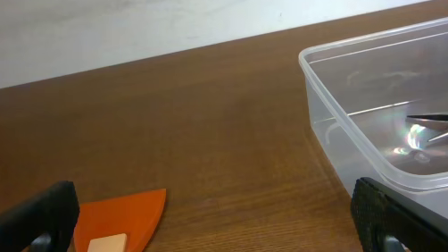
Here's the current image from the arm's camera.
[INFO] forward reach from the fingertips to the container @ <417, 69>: 235 mm
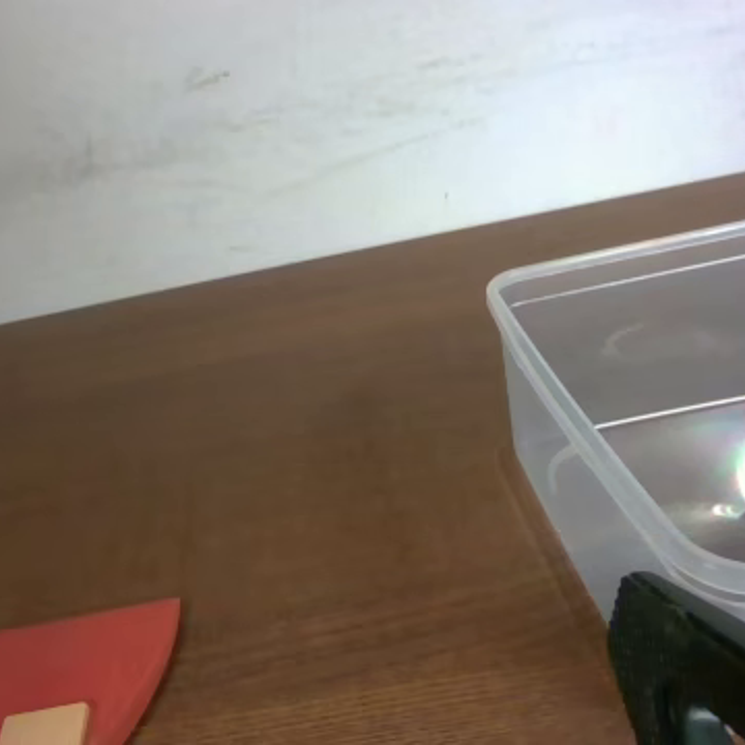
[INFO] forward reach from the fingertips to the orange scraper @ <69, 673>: 126 mm
